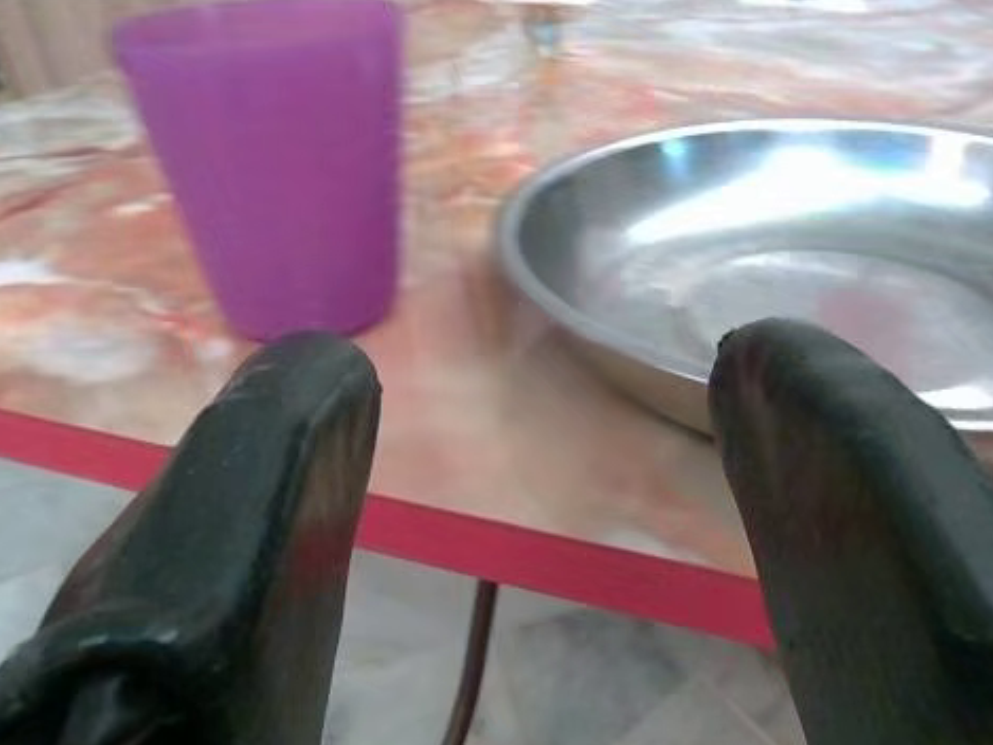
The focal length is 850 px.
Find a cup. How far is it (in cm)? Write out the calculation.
Position in the image: (267, 98)
Edges: (165, 176), (399, 158)
Size in the image = √((399 − 165)² + (176 − 158)²) = 235 px
True size ≈ 5.8 cm
Depth = focal length × true size / size in the image = 850 × 5.8 / 235 = 21.0 cm
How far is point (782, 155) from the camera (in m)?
0.281
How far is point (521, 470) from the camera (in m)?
0.189
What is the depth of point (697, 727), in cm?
92.9
